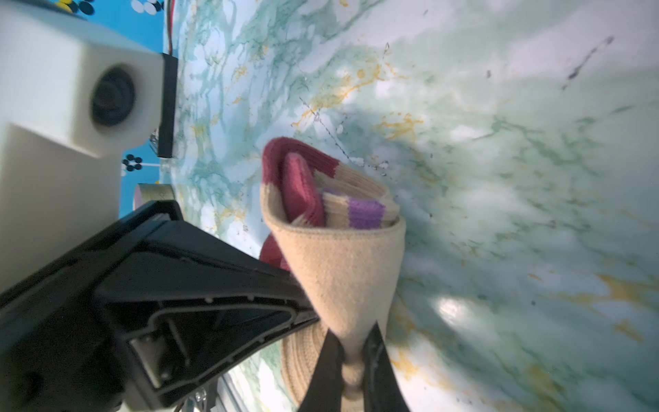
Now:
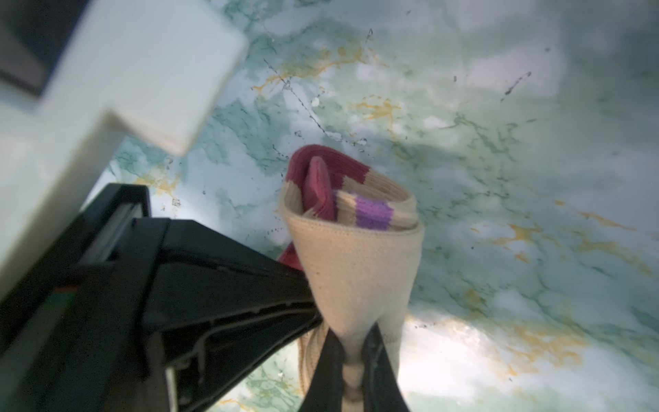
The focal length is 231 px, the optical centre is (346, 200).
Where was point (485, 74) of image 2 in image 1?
[532, 58]
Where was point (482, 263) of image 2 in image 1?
[552, 328]
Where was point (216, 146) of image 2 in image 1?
hidden
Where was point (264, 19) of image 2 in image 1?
[299, 61]
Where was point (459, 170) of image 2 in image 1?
[504, 192]
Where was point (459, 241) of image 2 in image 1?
[511, 291]
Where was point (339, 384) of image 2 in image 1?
on the gripper
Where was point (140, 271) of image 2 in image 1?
moved
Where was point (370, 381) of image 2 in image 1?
on the gripper
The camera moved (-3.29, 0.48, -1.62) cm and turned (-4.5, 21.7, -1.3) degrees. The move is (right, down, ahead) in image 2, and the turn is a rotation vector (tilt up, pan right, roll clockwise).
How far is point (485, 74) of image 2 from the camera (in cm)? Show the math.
In image 1: (532, 58)
Lens distortion: small, but non-square pixels can throw off triangulation
Depth by eye ≈ 10.6 cm
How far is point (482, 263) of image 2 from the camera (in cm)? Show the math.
In image 1: (552, 328)
Lens distortion: small, but non-square pixels can throw off triangulation
Depth by eye ≈ 11.2 cm
